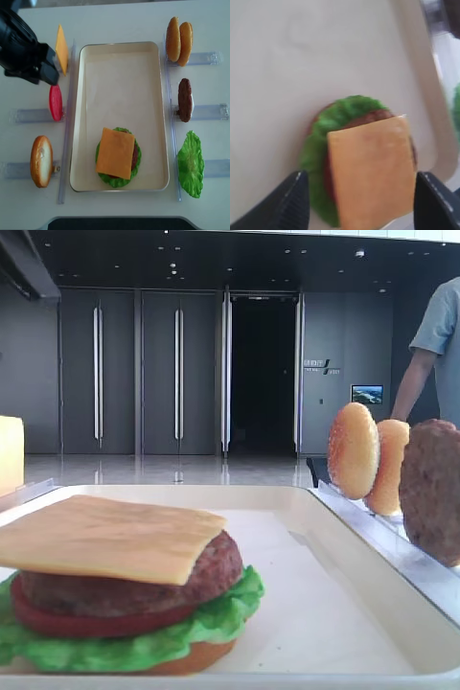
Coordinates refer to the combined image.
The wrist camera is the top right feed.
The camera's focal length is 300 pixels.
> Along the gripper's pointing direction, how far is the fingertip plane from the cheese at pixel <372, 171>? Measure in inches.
3.3
